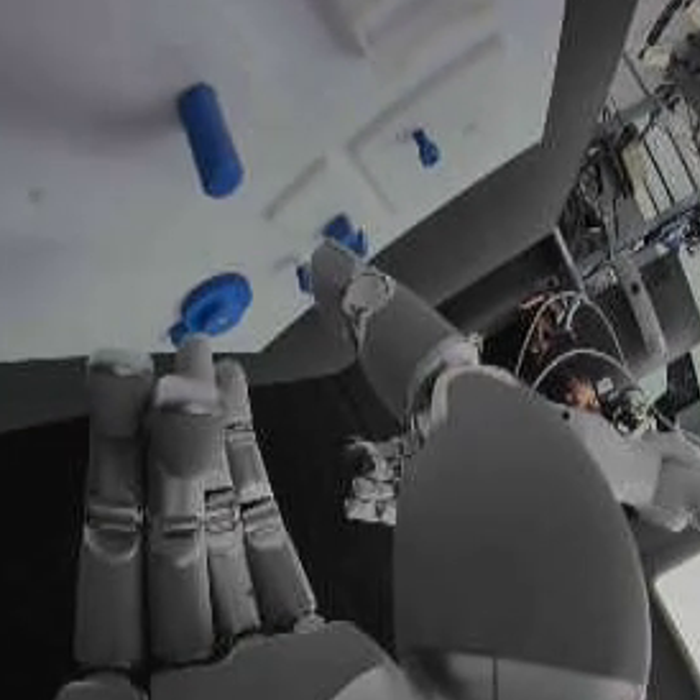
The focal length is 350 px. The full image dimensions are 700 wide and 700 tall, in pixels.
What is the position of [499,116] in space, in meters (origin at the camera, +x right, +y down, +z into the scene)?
(0.118, -0.152, 0.243)

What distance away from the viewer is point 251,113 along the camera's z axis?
15.6 centimetres

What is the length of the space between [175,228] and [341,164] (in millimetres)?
111

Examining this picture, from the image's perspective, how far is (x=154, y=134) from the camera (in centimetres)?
13.1

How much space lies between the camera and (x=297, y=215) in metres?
0.246

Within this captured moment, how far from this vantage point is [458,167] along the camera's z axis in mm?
288

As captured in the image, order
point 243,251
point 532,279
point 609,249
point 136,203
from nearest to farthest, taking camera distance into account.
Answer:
1. point 136,203
2. point 243,251
3. point 609,249
4. point 532,279

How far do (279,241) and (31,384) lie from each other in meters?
0.230

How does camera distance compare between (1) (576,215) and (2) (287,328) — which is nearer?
(2) (287,328)

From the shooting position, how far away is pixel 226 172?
11.5 centimetres

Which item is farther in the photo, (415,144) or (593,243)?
(593,243)

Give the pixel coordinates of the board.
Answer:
(31, 100)

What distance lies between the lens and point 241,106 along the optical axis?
5.88 inches

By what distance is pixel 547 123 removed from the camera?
11.27 inches

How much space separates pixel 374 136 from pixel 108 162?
0.500 feet

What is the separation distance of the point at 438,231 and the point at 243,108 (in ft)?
0.985

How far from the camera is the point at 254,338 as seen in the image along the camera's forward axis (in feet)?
1.316

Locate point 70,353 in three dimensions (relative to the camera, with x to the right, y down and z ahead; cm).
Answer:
(-21.4, -0.7, 21.1)
